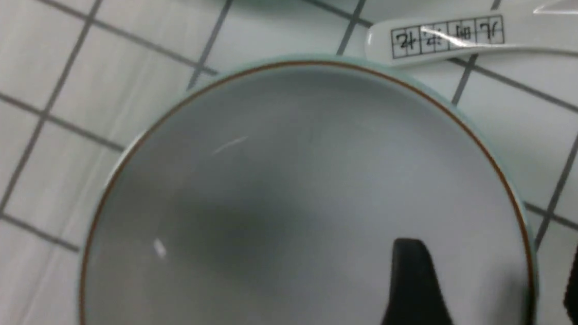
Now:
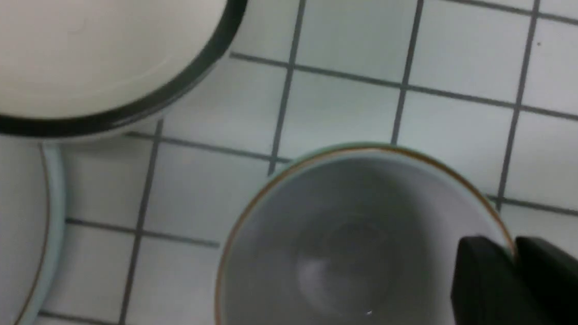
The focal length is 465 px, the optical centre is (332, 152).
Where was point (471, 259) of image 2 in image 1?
on the gripper
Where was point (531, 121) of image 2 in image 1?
out of view
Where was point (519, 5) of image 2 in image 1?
out of view
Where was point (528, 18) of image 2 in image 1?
out of view
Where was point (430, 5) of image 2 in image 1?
out of view
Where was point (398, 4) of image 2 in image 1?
out of view
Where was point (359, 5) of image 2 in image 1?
out of view
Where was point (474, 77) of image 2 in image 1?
out of view
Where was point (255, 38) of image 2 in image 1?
out of view
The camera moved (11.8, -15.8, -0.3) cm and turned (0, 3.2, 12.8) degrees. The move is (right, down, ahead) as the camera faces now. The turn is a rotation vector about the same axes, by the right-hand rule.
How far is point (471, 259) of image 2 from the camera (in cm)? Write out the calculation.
Match in image 1: it moves with the camera, so can't triangulate
Depth by eye ~ 9.9 cm
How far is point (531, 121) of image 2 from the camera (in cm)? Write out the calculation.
Match in image 1: out of view, so can't triangulate
Depth by eye ~ 19.0 cm
